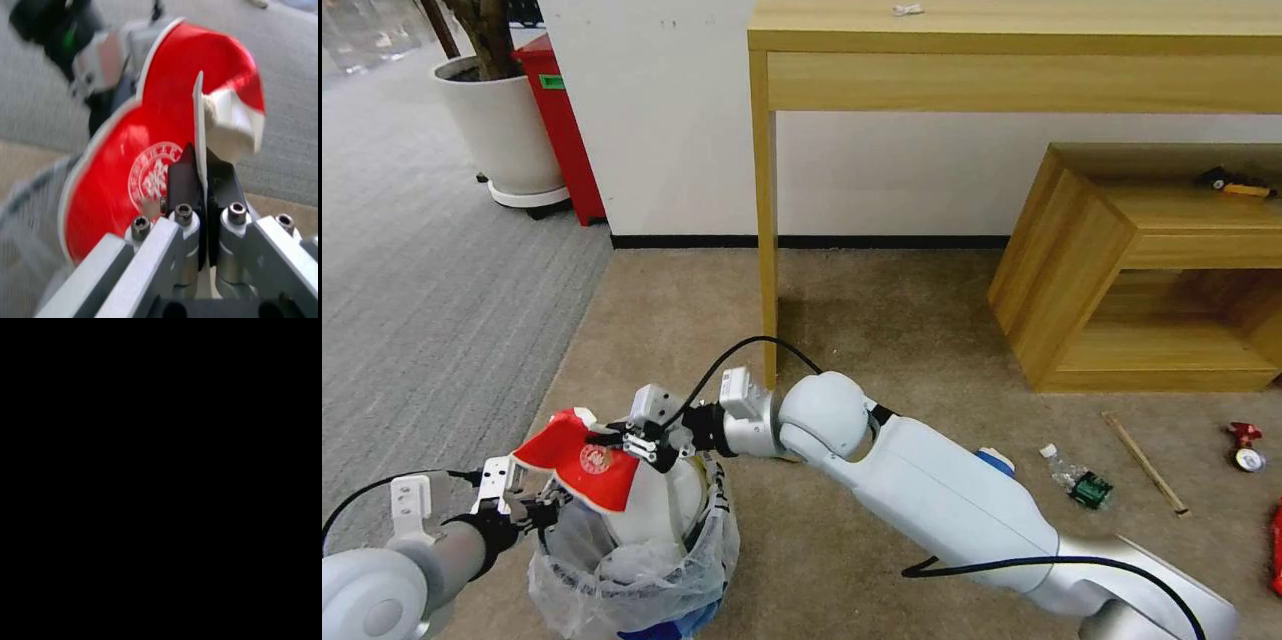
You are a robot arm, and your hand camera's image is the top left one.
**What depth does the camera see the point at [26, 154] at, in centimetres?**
63.2 centimetres.

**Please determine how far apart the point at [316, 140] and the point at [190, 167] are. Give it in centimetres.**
103.7 centimetres.

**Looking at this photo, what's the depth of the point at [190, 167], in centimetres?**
11.1 centimetres.

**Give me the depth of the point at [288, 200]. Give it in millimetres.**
682 millimetres.

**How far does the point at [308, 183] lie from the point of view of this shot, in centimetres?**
73.6 centimetres.

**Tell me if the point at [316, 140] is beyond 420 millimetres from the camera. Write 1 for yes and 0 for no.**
1

